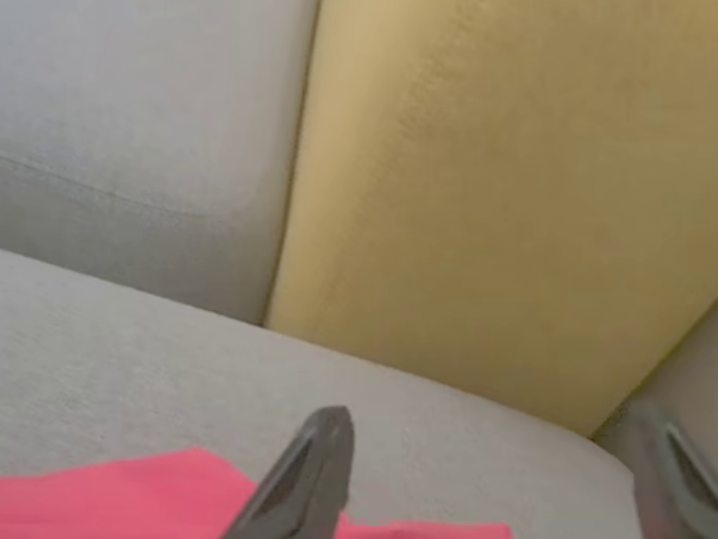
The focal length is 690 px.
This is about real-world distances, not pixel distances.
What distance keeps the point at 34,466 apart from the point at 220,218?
0.313m

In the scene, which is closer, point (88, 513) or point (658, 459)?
point (658, 459)

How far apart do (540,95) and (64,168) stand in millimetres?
327

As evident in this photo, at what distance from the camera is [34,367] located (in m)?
0.318

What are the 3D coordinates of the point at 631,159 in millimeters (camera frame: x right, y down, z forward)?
(172, -71, 426)

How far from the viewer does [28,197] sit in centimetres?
51.3

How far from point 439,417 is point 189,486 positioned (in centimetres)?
23.3

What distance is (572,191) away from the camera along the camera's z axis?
439mm

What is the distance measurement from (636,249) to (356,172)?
20.1cm

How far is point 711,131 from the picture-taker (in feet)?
1.364

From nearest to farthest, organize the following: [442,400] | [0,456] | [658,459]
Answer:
[658,459]
[0,456]
[442,400]

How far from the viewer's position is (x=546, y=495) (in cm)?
39.3

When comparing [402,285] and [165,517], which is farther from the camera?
[402,285]

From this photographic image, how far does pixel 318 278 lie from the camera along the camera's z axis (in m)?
0.527

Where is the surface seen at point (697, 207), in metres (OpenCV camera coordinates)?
(0.228, -0.044, 0.442)

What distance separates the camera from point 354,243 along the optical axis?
1.621ft

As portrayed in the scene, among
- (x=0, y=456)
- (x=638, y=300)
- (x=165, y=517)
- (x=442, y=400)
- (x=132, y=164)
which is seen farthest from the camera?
(x=132, y=164)

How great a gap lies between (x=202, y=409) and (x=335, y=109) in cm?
30.0

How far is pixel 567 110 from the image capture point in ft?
1.358

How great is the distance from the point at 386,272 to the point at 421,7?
169mm

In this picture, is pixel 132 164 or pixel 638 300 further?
pixel 132 164

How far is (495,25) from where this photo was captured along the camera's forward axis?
15.93 inches

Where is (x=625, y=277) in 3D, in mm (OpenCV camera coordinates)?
(191, 4, 475)
